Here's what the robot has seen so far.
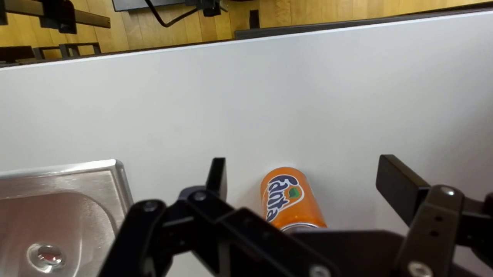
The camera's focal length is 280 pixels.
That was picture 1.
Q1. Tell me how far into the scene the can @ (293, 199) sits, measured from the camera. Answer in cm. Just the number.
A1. 26.0

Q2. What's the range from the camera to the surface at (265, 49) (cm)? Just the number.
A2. 27.9

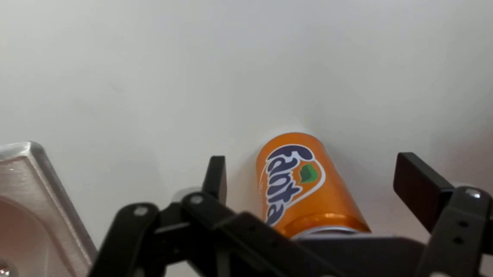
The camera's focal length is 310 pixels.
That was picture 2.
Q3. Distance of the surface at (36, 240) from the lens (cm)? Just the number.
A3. 40.0

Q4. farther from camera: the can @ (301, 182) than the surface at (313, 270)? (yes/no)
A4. Yes.

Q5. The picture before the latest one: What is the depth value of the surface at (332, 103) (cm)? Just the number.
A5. 29.8

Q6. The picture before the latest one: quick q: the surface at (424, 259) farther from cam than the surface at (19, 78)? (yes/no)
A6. No.

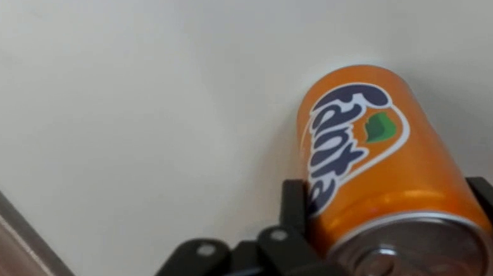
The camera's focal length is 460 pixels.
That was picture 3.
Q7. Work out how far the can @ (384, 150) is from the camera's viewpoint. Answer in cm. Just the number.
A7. 14.6

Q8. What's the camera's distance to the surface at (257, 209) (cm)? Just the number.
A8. 24.9

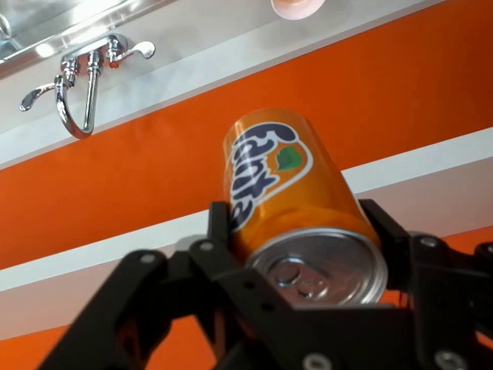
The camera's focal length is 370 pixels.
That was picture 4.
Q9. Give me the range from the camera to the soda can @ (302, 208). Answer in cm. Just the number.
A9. 13.7

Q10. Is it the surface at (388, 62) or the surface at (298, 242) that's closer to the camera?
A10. surface at (298, 242)

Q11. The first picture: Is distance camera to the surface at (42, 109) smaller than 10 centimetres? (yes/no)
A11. No.

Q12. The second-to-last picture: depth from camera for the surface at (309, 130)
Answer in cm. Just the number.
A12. 18.4

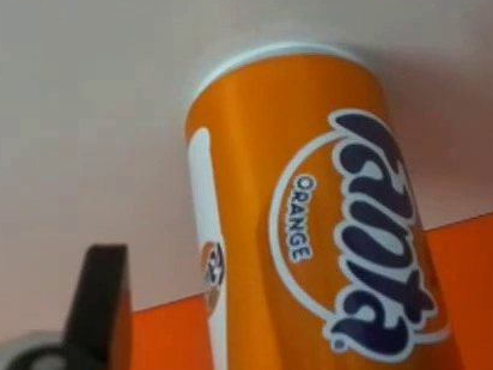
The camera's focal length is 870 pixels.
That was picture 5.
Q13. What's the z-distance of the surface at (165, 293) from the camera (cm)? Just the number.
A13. 33.1

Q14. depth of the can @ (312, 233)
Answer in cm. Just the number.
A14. 19.0

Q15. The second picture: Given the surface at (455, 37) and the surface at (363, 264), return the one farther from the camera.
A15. surface at (455, 37)

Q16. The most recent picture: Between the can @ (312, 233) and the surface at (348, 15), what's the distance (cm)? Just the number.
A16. 6.1

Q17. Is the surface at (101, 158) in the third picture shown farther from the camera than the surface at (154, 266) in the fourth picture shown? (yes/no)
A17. Yes.

